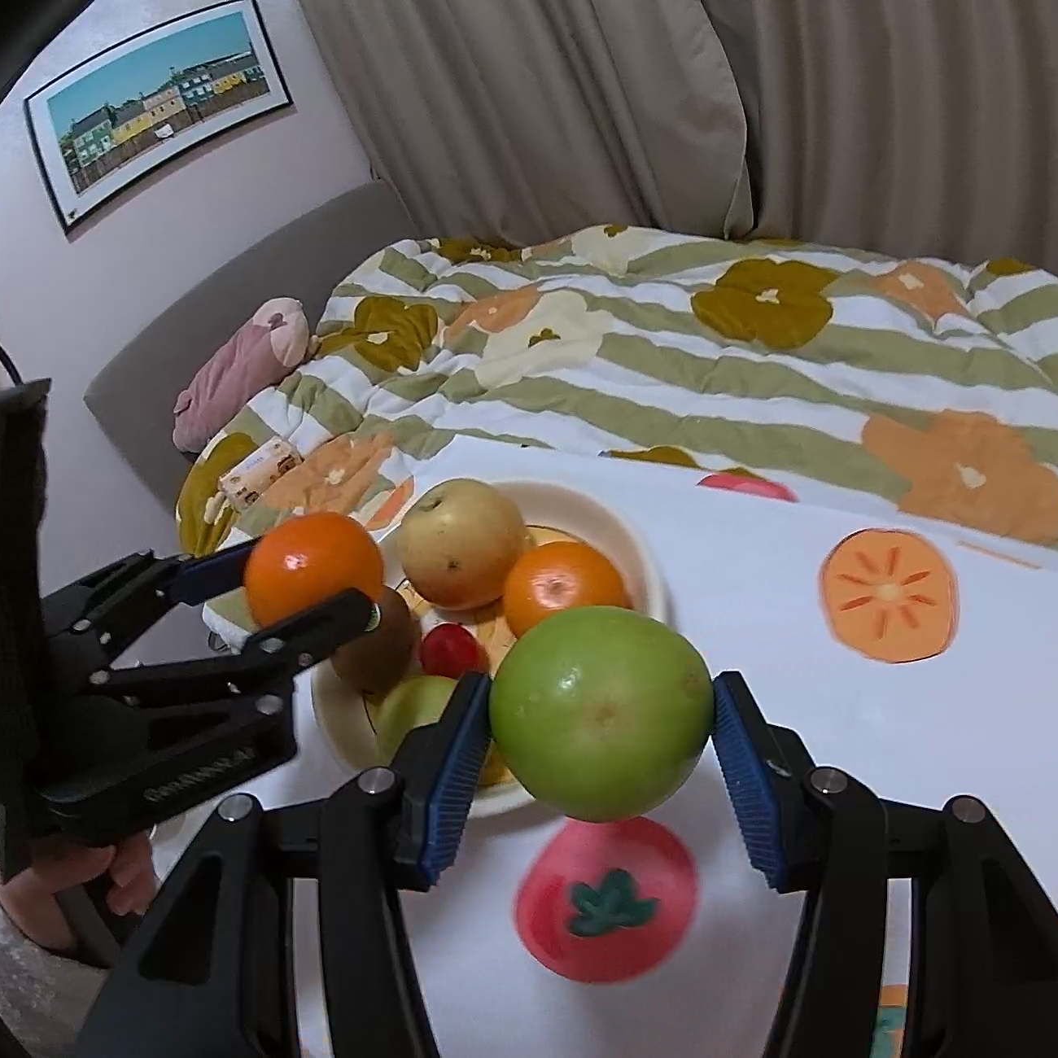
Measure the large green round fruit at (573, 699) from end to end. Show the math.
Physical size ≈ 4.8 cm
Edge pixels: (501, 663), (697, 761)
Apparent size = √((697 − 501)² + (761 − 663)²) = 219 px
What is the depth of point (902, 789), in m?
0.17
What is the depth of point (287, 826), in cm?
6.0
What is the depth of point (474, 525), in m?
0.24
